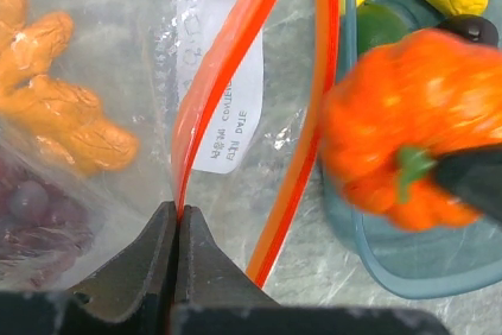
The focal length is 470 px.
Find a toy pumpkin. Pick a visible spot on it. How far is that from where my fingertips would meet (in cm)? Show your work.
Where the fingertips would meet: pixel (182, 215), depth ≈ 14.9 cm
Toy pumpkin: pixel (425, 96), depth ≈ 16.1 cm
Forward = object depth - fingertip depth = 16.1 - 14.9 = 1.2 cm
Right of the fingertips ≈ 8.4 cm
Down from the fingertips ≈ -4.0 cm
Distance = sqrt(forward^2 + right^2 + down^2) = sqrt(1.2^2 + 8.4^2 + (-4.0)^2) = 9.4 cm
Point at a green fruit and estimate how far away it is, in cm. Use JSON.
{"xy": [381, 26], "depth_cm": 38.5}
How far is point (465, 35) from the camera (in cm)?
43.6
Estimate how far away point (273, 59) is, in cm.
40.6
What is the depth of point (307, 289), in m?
0.429
